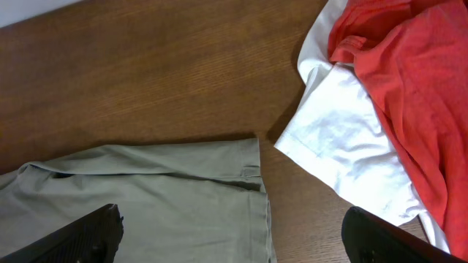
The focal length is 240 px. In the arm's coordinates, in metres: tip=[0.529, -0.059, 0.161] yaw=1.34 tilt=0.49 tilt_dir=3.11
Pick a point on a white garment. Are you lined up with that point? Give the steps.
White garment: at (344, 146)
Where the gripper would land: (248, 170)
Gap right in the picture ≈ 0.094 m
Gap up in the picture ≈ 0.026 m
Picture right, in the arm's axes = (cos(yaw), sin(yaw)) = (cos(1.34), sin(1.34)) = (0.229, 0.973)
Picture up, in the arm's axes = (-sin(yaw), cos(yaw)) = (-0.973, 0.229)
Move = gap right × picture right + gap up × picture up = 0.094 × (0.229, 0.973) + 0.026 × (-0.973, 0.229) = (-0.004, 0.097) m
Goal = tip + move = (0.529, -0.059) + (-0.004, 0.097) = (0.525, 0.038) m
Distance to move = √((-0.004)² + 0.097²) = 0.097 m
Lined up (within 0.02 m)? 0.097 ≥ 0.02, so no
